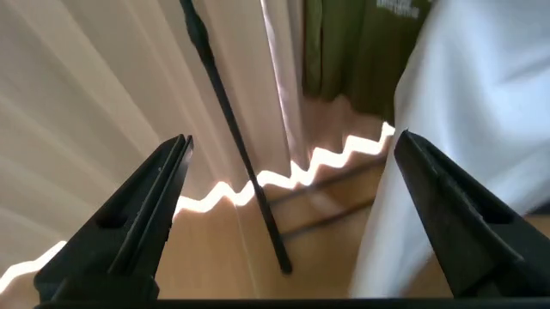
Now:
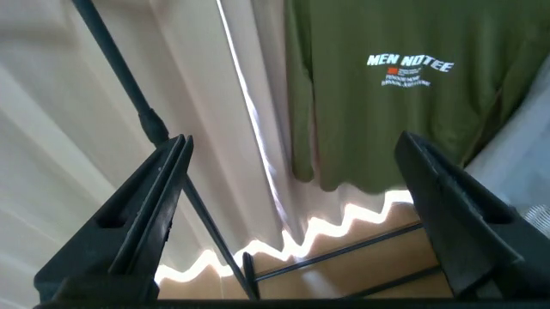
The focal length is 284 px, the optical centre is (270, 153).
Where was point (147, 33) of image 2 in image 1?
out of view
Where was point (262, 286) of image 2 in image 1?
[275, 211]
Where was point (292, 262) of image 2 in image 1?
[299, 188]
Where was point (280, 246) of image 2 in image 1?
[288, 174]
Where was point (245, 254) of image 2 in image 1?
[255, 185]
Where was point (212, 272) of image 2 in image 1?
[227, 202]
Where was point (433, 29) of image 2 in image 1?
out of view
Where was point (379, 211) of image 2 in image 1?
[377, 140]
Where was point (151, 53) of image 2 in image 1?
out of view
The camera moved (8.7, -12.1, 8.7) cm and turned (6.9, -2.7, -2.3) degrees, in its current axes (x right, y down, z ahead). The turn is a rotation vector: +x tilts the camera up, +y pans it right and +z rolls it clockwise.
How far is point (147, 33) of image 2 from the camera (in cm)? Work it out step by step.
In image 1: out of view, so can't triangulate
Estimated depth: about 53.3 cm
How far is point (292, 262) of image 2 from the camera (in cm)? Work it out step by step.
In image 1: (299, 188)
Lens distortion: small
Without the rotation = (299, 188) rotated by (-6.9, 2.7, 2.3) degrees = (311, 225)
Parallax in y = 225 - 262 = -37 px
Pixels from centre = 225 - 153 = 72 px
Depth = (focal length * move down - pixels from centre * move ahead) / parallax = (284 * (-12.1) - 72 * 8.7) / (-37) = (-3436.4 - 626.4) / (-37) = -4062.8 / (-37) = 109.8 cm
